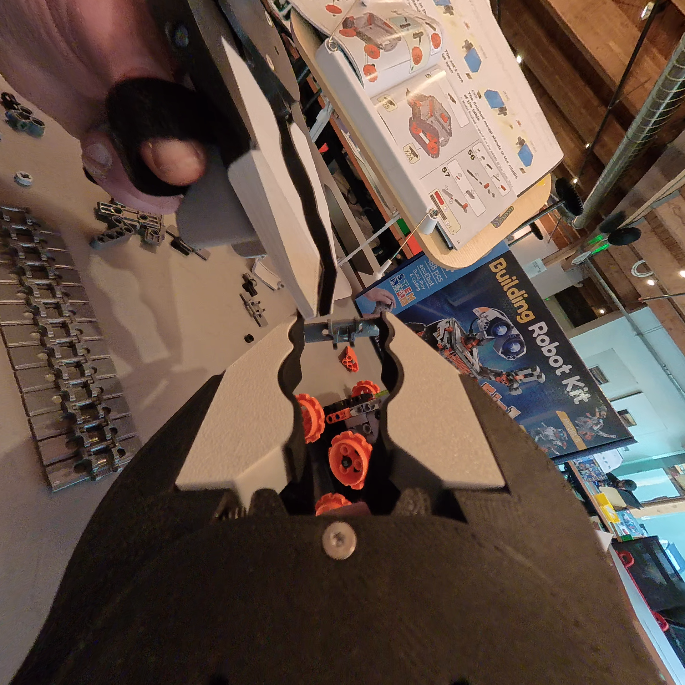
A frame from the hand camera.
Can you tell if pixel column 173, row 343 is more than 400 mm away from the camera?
nope
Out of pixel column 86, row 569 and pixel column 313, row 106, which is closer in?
pixel column 86, row 569
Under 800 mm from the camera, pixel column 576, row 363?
yep
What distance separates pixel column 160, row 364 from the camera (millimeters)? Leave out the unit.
192
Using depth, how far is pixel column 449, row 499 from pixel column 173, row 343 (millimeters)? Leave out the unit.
206
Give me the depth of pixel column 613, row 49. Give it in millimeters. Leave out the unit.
3156
